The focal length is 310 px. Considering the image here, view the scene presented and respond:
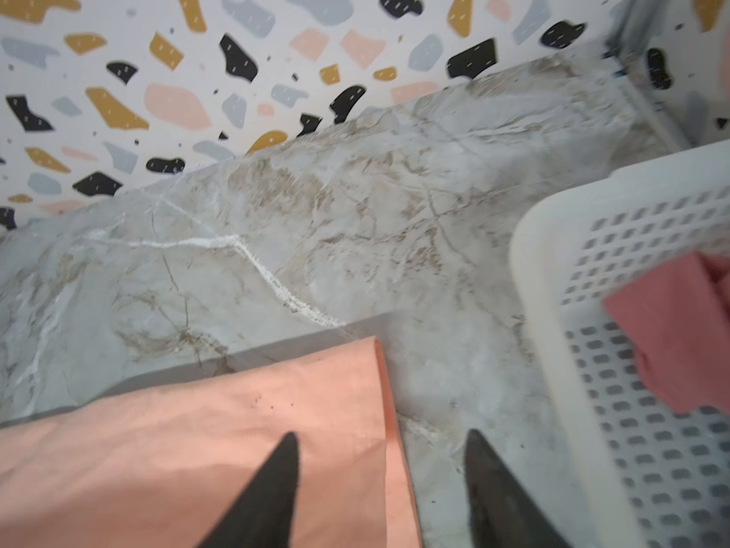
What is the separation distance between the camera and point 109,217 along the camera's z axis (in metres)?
0.400

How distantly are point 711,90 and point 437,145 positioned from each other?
0.253m

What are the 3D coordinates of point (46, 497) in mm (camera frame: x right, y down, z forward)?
(-233, 153, 242)

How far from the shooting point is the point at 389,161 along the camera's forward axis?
0.320 metres

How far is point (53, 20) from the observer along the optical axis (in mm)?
276

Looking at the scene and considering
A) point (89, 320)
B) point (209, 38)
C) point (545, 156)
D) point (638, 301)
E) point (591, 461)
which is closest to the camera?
point (591, 461)

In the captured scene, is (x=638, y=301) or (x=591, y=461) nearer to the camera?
(x=591, y=461)

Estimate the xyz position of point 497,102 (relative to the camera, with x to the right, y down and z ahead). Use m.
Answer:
(0.139, -0.168, 0.313)

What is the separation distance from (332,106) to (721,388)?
0.393m

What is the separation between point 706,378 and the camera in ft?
0.477

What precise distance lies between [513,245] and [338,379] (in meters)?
0.136

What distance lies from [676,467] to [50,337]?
1.802 feet

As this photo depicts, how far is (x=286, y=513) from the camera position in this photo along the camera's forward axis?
0.082 metres

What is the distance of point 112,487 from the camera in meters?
0.234

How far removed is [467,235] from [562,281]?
0.318 feet

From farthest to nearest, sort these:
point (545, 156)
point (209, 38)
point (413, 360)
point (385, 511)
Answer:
point (209, 38)
point (545, 156)
point (413, 360)
point (385, 511)

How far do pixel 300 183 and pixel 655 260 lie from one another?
0.308 m

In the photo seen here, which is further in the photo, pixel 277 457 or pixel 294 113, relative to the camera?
pixel 294 113

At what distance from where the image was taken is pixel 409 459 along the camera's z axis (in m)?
0.216

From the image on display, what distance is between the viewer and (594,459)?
10.8 cm

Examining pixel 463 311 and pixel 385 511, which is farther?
pixel 463 311

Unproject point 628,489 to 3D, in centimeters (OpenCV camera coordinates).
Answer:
(15.7, 11.9, 17.4)

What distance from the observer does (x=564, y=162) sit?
26.7cm
